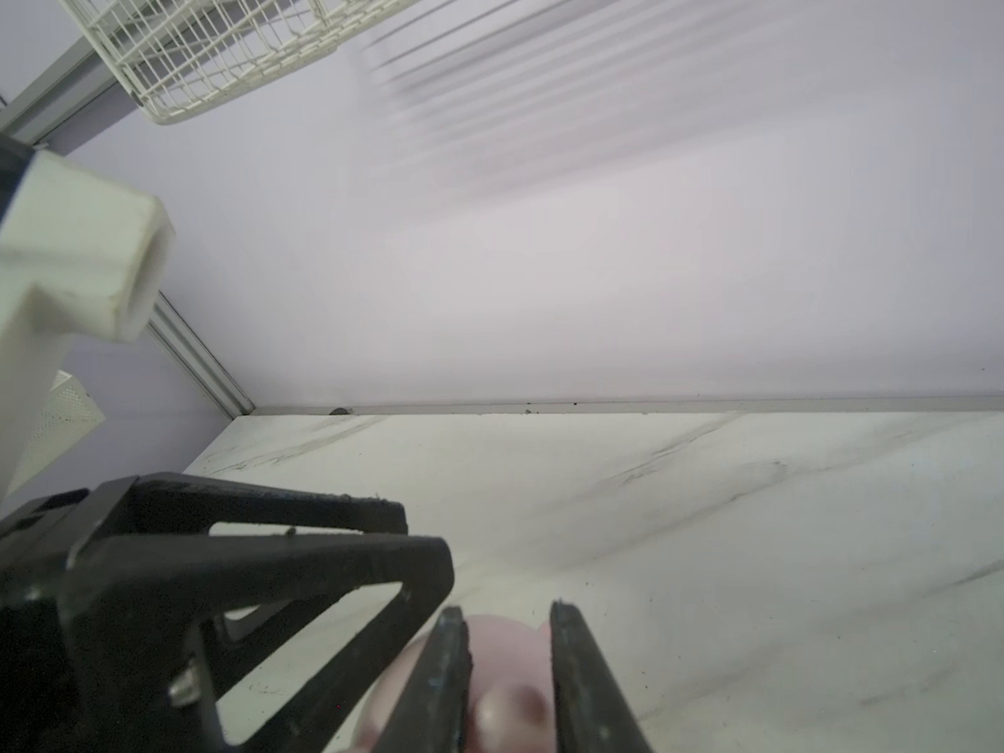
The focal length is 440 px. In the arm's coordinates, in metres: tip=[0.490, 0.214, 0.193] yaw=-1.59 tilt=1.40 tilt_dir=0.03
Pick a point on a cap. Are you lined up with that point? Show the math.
Cap: pixel (511, 677)
Spot straight below the gripper: (522, 652)
Offset right in the image ≈ -0.001 m
Offset up in the image ≈ -0.006 m
Image right, in the arm's axes = (cos(yaw), sin(yaw)) = (cos(-1.59), sin(-1.59)) = (-0.019, -1.000)
Image up, in the arm's axes = (-sin(yaw), cos(yaw)) = (1.000, -0.019)
Move = offset right × image right + offset up × image up = -0.001 × (-0.019, -1.000) + (-0.006) × (1.000, -0.019) = (-0.006, 0.001) m
Goal = tip + move = (0.490, 0.214) + (-0.006, 0.001) = (0.484, 0.215) m
Length of the move = √((-0.006)² + 0.001²) = 0.006 m
Lined up (within 0.02 m)? 0.006 < 0.02, so yes
